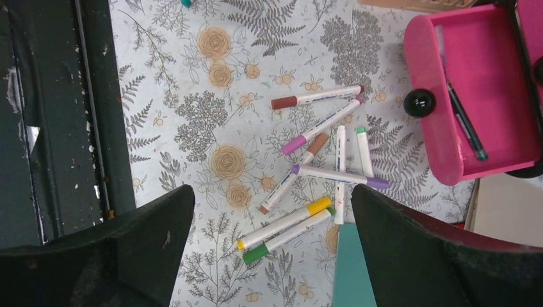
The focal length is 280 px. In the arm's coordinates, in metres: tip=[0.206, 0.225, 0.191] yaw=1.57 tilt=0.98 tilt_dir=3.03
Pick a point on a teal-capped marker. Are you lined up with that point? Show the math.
Teal-capped marker: at (255, 254)
Going straight down, the gripper lands at: (247, 187)
Gap right in the picture ≈ 0.008 m
Gap up in the picture ≈ -0.077 m
Picture right, in the arm's axes = (cos(yaw), sin(yaw)) = (cos(1.57), sin(1.57)) = (0.001, 1.000)
Picture up, in the arm's axes = (-sin(yaw), cos(yaw)) = (-1.000, 0.001)
Move = gap right × picture right + gap up × picture up = 0.008 × (0.001, 1.000) + (-0.077) × (-1.000, 0.001) = (0.077, 0.008) m
Goal = tip + move = (0.206, 0.225) + (0.077, 0.008) = (0.283, 0.233) m
Distance to move = √(0.077² + 0.008²) = 0.077 m
Lined up (within 0.02 m)? 0.077 ≥ 0.02, so no
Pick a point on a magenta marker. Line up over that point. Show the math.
Magenta marker: at (334, 116)
Going straight down, the gripper lands at: (247, 187)
Gap right in the picture ≈ 0.106 m
Gap up in the picture ≈ 0.087 m
Picture right, in the arm's axes = (cos(yaw), sin(yaw)) = (cos(1.57), sin(1.57)) = (0.001, 1.000)
Picture up, in the arm's axes = (-sin(yaw), cos(yaw)) = (-1.000, 0.001)
Move = gap right × picture right + gap up × picture up = 0.106 × (0.001, 1.000) + 0.087 × (-1.000, 0.001) = (-0.087, 0.106) m
Goal = tip + move = (0.206, 0.225) + (-0.087, 0.106) = (0.119, 0.331) m
Distance to move = √((-0.087)² + 0.106²) = 0.137 m
Lined up before the move (within 0.02 m)? 0.137 ≥ 0.02, so no
